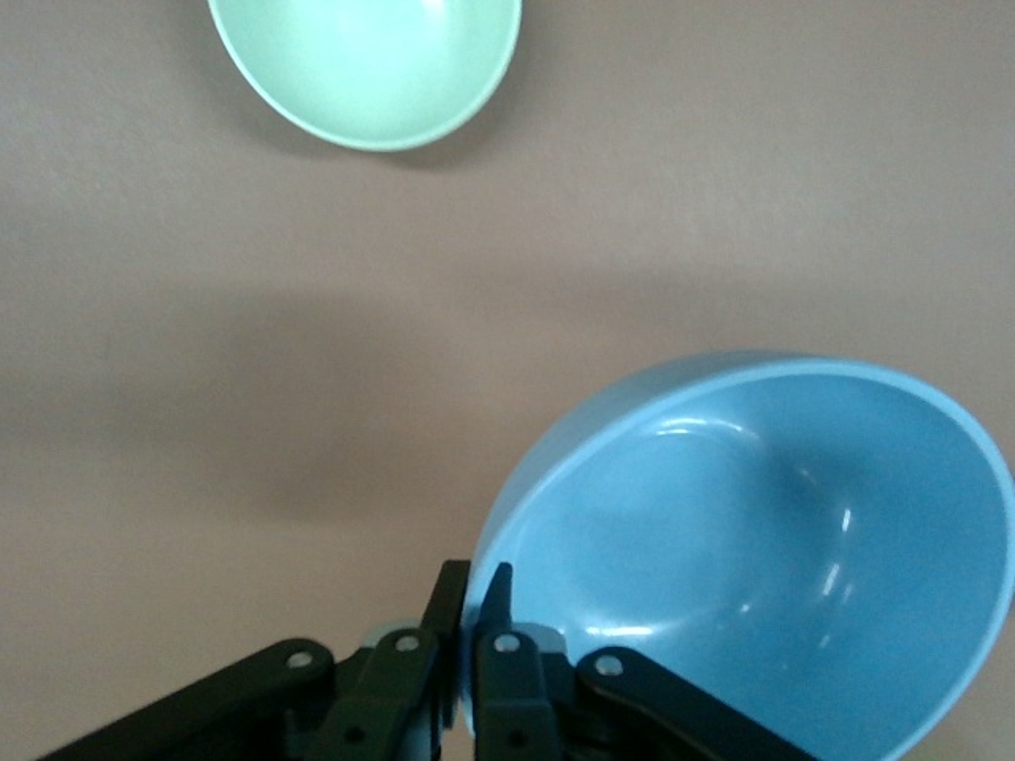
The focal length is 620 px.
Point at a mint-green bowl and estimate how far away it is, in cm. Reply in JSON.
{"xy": [367, 64], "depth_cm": 31.4}
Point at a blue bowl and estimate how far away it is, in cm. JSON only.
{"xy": [763, 555], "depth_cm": 18.9}
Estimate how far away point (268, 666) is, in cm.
10.9
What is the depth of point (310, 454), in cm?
37.4
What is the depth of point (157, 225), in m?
0.33
